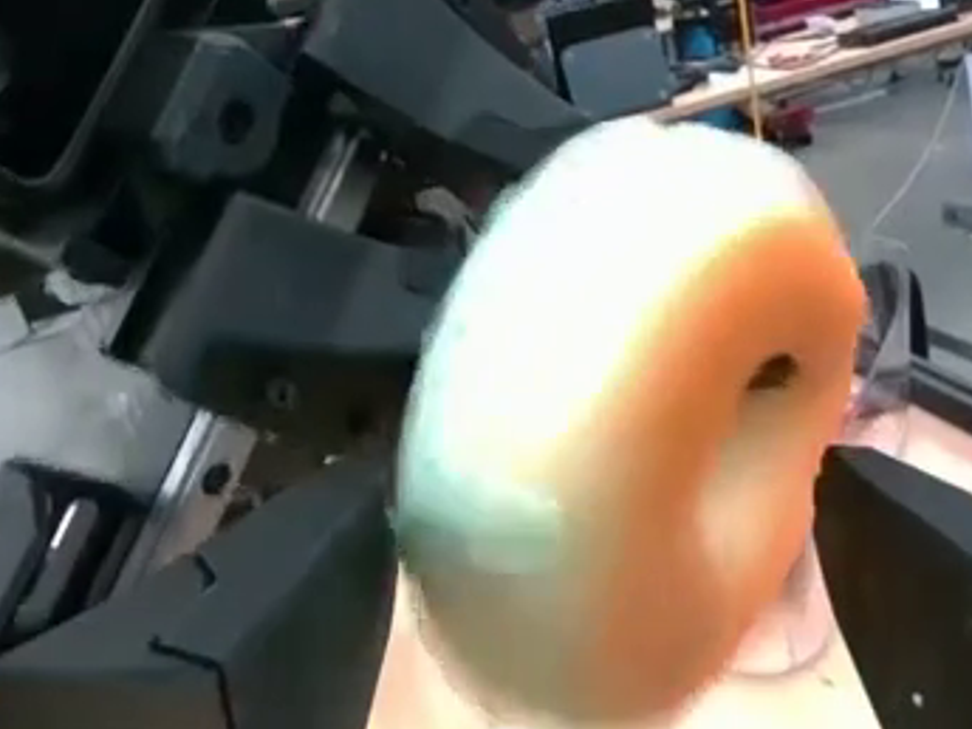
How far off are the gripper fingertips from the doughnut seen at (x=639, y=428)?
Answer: I'd put it at 1 inch.
